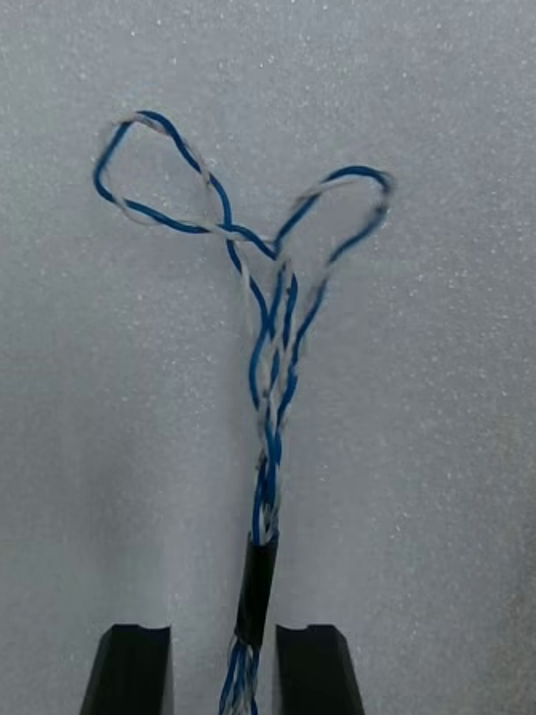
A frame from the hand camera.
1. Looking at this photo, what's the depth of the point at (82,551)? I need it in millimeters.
113 millimeters.
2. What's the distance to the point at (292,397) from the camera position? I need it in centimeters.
11.1 centimeters.
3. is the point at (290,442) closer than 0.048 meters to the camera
No.
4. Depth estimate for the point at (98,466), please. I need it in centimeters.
11.0 centimeters.
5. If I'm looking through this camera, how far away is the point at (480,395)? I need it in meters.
0.116 meters.
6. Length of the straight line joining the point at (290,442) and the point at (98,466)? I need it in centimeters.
3.4 centimeters.
